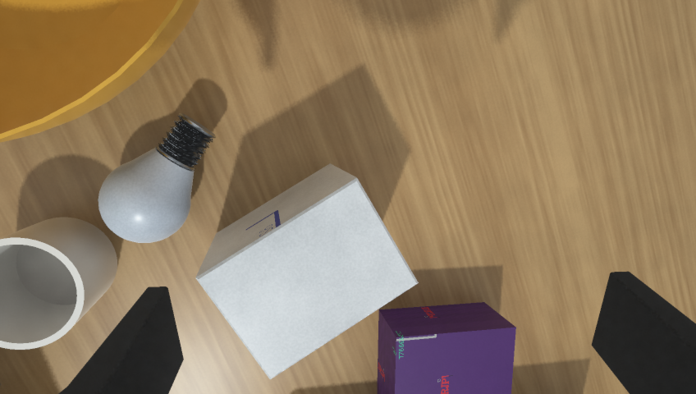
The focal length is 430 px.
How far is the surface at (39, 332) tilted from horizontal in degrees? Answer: ~90 degrees
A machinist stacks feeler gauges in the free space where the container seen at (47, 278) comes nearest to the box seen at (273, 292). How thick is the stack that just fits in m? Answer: ~0.043 m
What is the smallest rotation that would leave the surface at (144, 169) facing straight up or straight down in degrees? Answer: ~38 degrees
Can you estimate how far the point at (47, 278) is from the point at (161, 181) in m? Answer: ~0.074 m
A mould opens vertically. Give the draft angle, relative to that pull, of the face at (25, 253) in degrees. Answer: ~90 degrees
